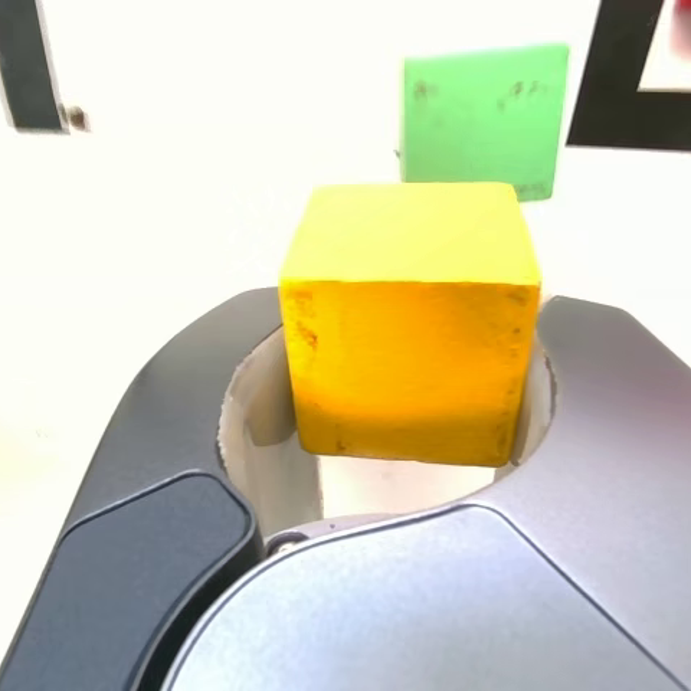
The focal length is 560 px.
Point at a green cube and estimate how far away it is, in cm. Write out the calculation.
Position in the image: (484, 121)
Endpoints: (401, 111), (561, 124)
Size in pixels = sqrt((561 - 401)^2 + (124 - 111)^2) = 161 px
Physical size ≈ 4.1 cm
Distance from the camera = focal length * physical size / size in pixels = 560 * 4.1 / 161 = 14.3 cm
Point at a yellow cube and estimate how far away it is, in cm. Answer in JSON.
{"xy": [413, 372], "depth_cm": 9.0}
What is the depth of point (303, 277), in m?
0.086
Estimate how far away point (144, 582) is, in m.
0.063
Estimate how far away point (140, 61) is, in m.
0.182
